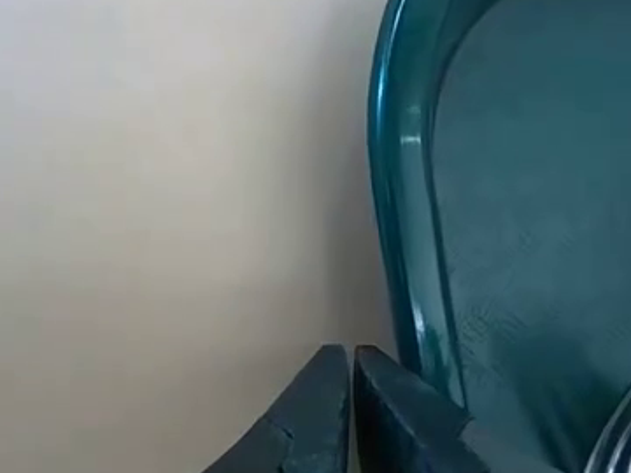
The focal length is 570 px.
Distance of pixel [519, 55] from the lens (cm)? No need to be exact. Answer: 13 centimeters
Could you estimate how far pixel [549, 275] is from the camera (cm)? No need to be exact. Answer: 13 centimeters
dist pixel [414, 62] to pixel [549, 275] (cm)? No need to be exact. Answer: 6 centimeters
Is it pixel [414, 62] or pixel [544, 134] that's farther from the camera? Answer: Pixel [544, 134]
What's the depth of pixel [537, 368] in this frame (cm)? No need to be exact. Answer: 13 centimeters
How far back from the lens is pixel [218, 105] (cm)? No need to be exact. Answer: 12 centimeters
